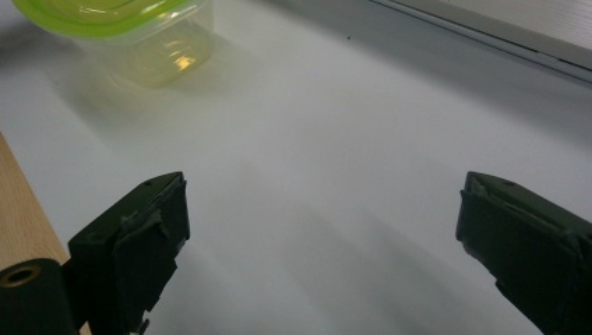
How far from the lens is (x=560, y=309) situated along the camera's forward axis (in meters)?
0.06

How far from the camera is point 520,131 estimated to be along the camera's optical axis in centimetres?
14.9

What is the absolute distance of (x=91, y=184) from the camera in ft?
0.55

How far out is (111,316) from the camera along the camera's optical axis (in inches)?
2.42

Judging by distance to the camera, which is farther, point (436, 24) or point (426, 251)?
point (436, 24)

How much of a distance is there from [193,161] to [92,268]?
0.11 m

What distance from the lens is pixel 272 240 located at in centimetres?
13.8

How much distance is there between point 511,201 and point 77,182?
0.20m

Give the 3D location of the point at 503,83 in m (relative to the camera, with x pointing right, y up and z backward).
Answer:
(0.114, 0.046, -0.165)

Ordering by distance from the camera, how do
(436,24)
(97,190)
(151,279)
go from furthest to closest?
(436,24) > (97,190) > (151,279)

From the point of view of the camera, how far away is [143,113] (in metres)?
0.19

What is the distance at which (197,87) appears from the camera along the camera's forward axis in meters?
0.20

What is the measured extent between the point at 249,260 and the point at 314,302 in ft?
0.11

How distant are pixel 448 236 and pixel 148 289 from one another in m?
0.12

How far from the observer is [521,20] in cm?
16.5

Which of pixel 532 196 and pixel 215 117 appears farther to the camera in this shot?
pixel 215 117

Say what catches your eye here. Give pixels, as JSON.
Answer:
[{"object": "tub", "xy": [133, 28]}]

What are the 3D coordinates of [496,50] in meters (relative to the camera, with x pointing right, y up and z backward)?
(0.118, 0.068, -0.177)
